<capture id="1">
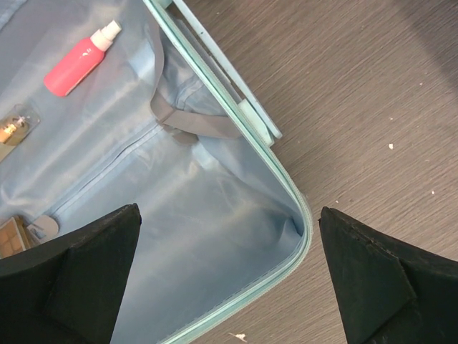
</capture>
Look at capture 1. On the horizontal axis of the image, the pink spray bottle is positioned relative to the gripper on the left.
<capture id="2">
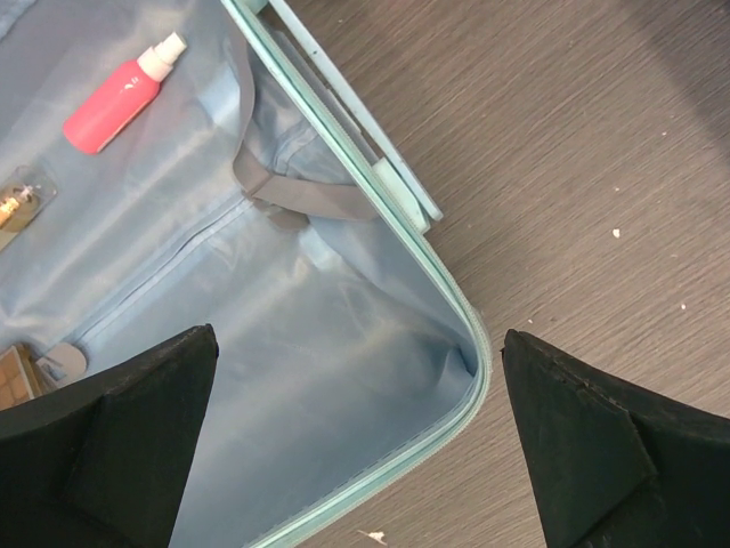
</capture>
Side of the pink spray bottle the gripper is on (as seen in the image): right
